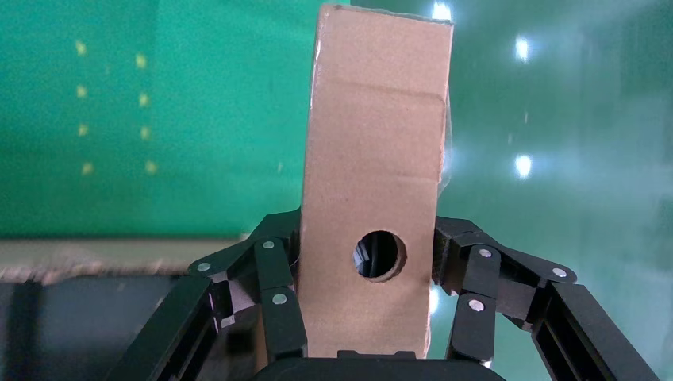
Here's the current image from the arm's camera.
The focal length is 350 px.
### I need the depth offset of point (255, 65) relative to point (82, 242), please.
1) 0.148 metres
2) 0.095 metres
2) 0.095 metres

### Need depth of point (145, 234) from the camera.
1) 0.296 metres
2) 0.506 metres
2) 0.506 metres

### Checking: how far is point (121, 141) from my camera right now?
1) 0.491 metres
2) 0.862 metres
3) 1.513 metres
1) 0.491 metres

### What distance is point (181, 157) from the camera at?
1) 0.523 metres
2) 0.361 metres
1) 0.523 metres

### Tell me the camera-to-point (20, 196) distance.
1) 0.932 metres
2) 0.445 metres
2) 0.445 metres

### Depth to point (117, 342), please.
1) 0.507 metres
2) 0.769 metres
1) 0.507 metres

